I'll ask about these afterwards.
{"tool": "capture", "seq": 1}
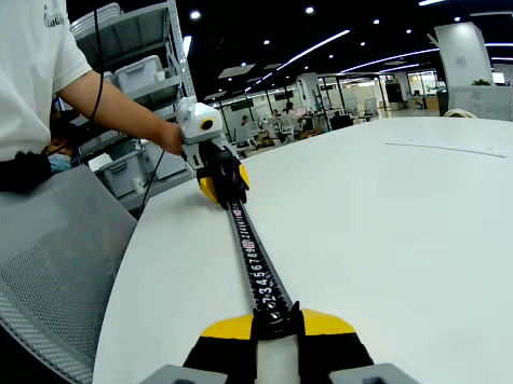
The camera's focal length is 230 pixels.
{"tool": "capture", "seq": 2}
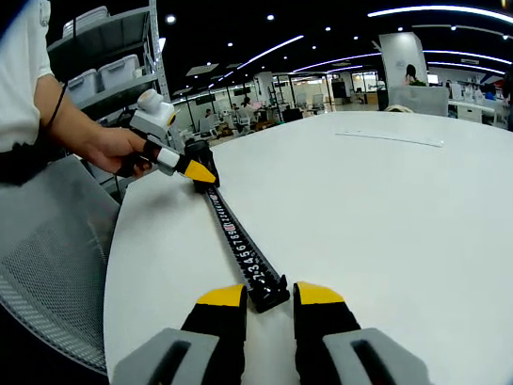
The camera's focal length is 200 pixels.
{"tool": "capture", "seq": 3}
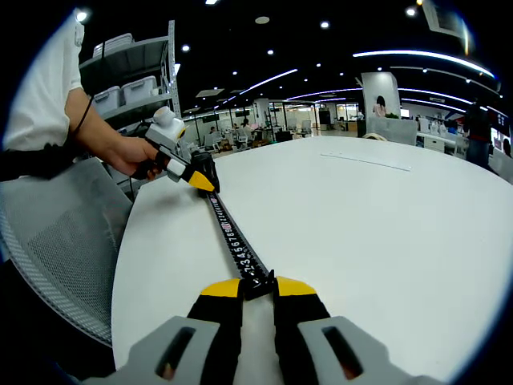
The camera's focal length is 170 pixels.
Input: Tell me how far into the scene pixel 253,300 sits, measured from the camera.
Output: Looks like 11 cm.
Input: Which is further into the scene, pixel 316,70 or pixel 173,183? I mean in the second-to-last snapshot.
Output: It would be pixel 316,70.
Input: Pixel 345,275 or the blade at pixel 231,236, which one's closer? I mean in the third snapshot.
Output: That would be pixel 345,275.
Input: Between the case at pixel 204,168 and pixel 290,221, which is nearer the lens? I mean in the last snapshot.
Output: Pixel 290,221.
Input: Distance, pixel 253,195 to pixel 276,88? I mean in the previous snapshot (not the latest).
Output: Estimated: 601 cm.
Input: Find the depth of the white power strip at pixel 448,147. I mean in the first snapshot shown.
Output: Roughly 33 cm.
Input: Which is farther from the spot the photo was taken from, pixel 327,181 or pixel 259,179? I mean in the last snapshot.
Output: Pixel 259,179 is farther.
